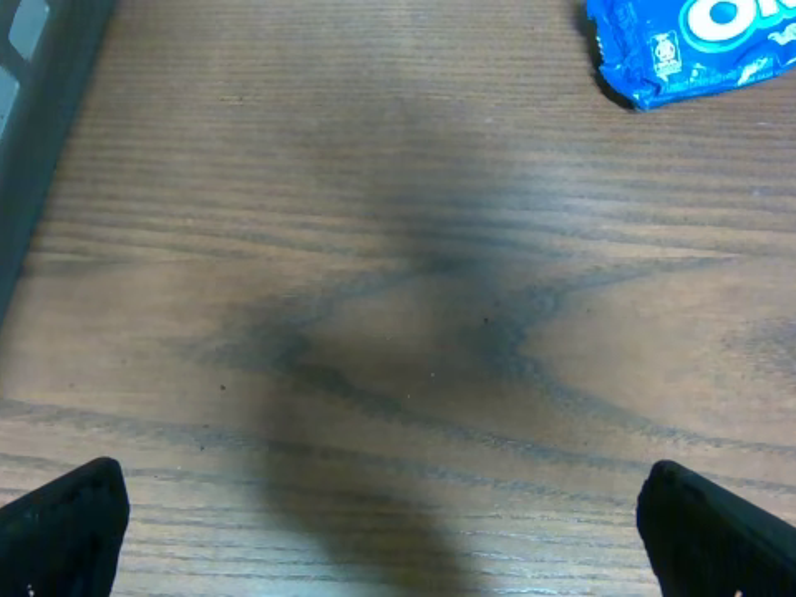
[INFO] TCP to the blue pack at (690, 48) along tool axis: 0.170 metres
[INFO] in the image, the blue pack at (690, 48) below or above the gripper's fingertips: above
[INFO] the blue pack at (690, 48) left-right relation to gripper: right
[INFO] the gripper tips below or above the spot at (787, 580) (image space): above
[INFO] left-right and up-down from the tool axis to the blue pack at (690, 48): right by 0.128 metres / up by 0.068 metres
